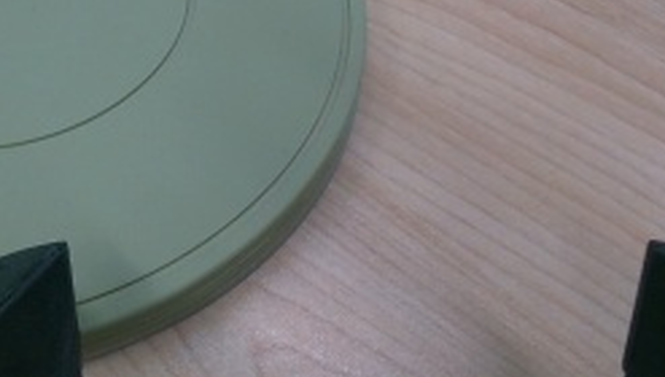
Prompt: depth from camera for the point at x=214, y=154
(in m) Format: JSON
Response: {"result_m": 0.114}

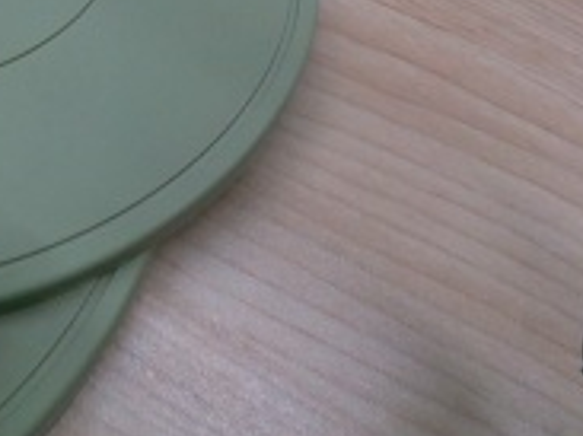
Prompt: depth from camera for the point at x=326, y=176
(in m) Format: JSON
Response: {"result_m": 0.134}

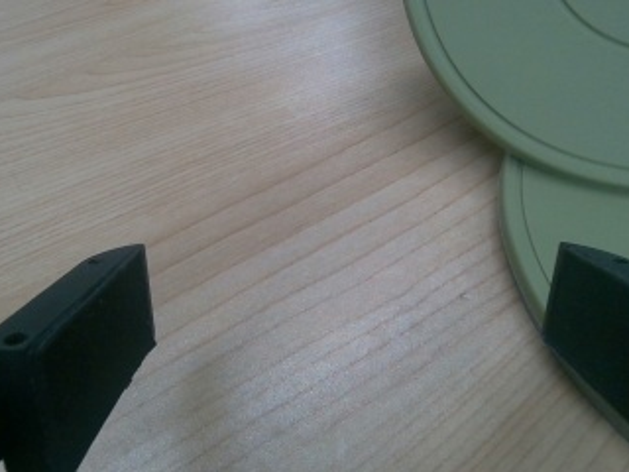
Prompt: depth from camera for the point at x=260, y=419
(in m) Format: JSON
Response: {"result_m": 0.110}

